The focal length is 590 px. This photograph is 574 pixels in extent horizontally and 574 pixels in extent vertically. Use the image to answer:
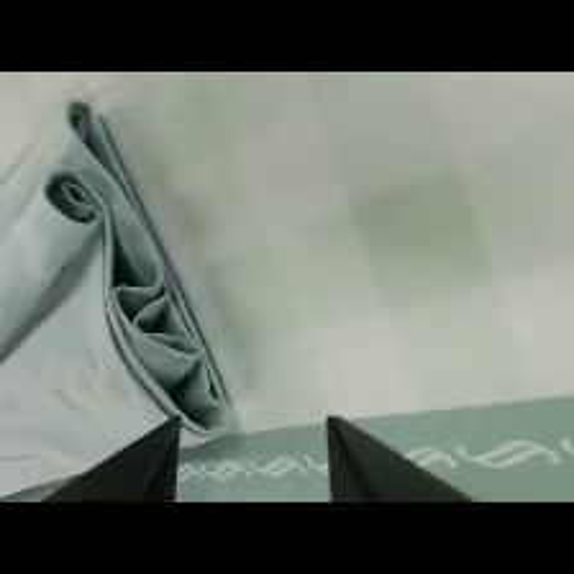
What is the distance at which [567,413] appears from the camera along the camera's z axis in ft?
0.616

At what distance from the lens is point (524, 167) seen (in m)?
0.174

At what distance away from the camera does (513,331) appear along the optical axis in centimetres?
19.0

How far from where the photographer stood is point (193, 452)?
0.313 metres

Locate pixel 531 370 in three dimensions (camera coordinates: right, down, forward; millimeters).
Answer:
(91, 16, 190)

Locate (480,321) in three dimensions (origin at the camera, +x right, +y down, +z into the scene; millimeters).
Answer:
(77, 1, 195)

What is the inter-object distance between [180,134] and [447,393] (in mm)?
150

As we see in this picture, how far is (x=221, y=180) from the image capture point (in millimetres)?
243

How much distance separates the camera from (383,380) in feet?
0.739

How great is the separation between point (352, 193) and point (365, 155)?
1.4 centimetres

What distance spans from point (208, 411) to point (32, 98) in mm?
183

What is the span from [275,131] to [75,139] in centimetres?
9.9

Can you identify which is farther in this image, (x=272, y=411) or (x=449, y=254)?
(x=272, y=411)

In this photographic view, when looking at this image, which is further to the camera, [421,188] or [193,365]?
[193,365]

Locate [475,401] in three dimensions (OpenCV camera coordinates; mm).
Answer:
(79, 28, 205)

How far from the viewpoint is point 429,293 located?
0.203 m

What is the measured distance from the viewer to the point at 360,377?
0.231m

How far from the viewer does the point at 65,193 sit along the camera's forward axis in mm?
265

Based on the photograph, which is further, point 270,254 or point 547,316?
point 270,254

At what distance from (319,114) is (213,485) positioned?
197 millimetres

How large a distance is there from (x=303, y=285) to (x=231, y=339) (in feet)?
0.168
